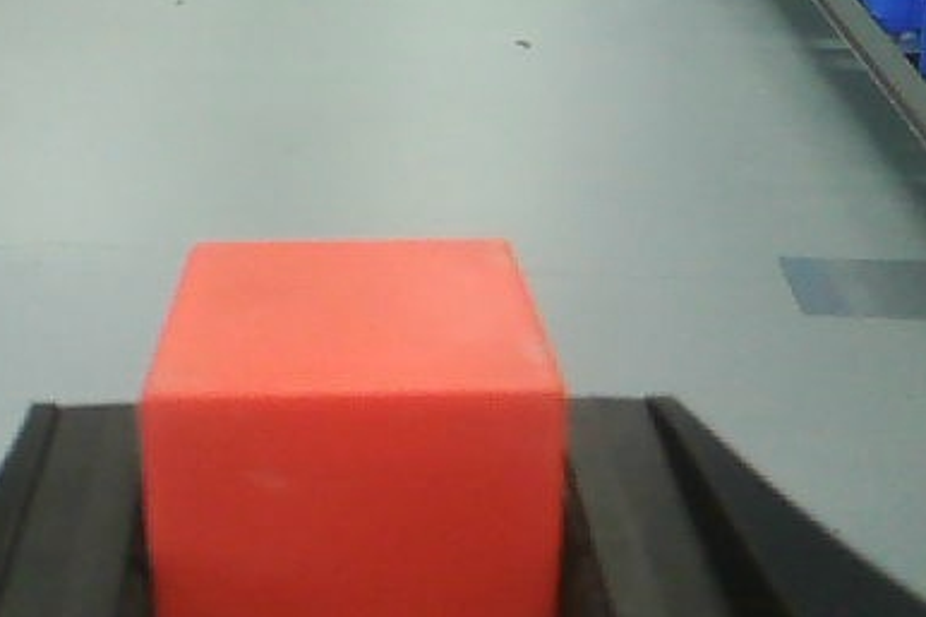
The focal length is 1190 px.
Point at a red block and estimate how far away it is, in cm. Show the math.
Location: (353, 402)
Opposite edges: (146, 492), (563, 485)
Apparent size = √((563 - 146)² + (492 - 485)²) = 417 px
Actual size ≈ 3.4 cm
Distance = focal length × actual size / apparent size = 1190 × 3.4 / 417 = 9.7 cm
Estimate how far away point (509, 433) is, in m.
0.096
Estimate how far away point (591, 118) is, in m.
2.030
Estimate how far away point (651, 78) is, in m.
2.148
